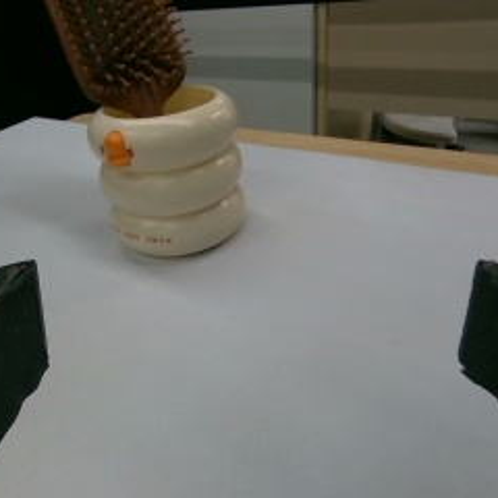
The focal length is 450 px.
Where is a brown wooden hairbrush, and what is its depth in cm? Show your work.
Position in the image: (117, 50)
Endpoints: (67, 59), (183, 59)
Apparent size = 183 - 67 = 116 px
Physical size ≈ 7.8 cm
Distance from the camera = focal length · physical size / apparent size = 450 · 7.8 / 116 = 30.3 cm
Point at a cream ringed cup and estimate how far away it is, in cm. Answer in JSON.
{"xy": [169, 185], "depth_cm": 28.7}
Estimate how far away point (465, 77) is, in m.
1.25
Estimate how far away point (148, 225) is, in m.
0.30
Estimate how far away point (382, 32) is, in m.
1.30
